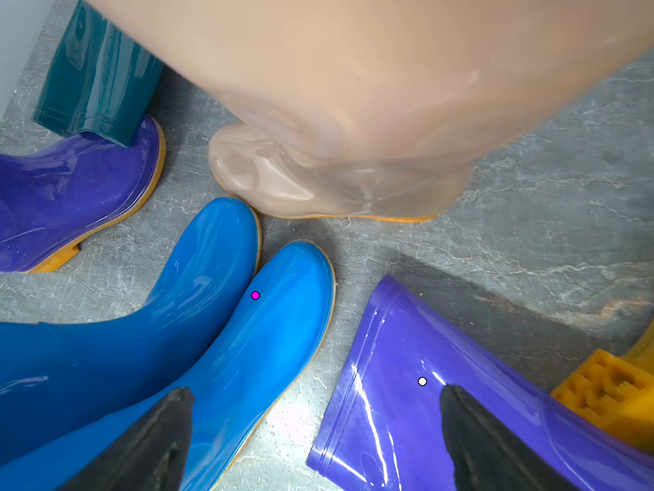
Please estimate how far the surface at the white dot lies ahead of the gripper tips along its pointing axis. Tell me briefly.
Looks like 0.08 m.
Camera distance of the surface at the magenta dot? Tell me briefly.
Roughly 0.24 m from the viewpoint.
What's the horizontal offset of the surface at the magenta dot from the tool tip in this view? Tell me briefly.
0.06 m to the left.
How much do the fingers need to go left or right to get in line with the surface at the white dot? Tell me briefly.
Roughly 0.08 m to the right for the surface at the white dot.
